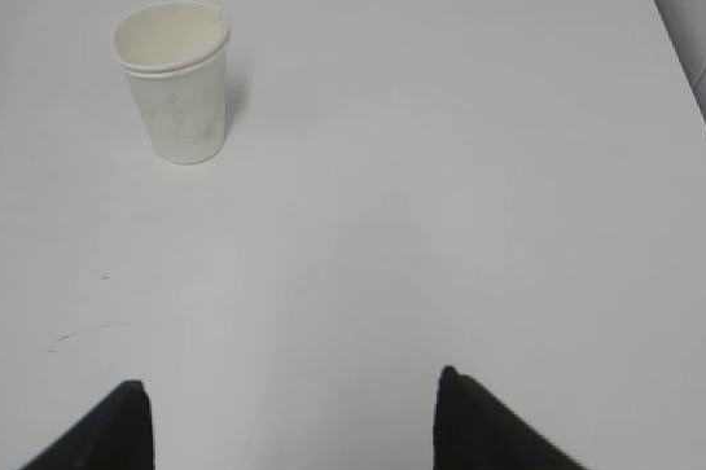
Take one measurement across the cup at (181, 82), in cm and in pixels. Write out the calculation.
Actual size ≈ 6.1 cm
Endpoints: (128, 82), (224, 82)
Size in the image = 224 - 128 = 96 px
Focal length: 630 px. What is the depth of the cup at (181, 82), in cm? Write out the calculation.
Depth = focal length × actual size / size in the image = 630 × 6.1 / 96 = 40.0 cm
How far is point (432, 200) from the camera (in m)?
0.44
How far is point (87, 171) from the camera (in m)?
0.45
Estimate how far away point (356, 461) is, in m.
0.34
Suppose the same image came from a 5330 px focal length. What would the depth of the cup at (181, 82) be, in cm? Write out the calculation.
Depth = focal length × actual size / size in the image = 5330 × 6.1 / 96 = 338.7 cm
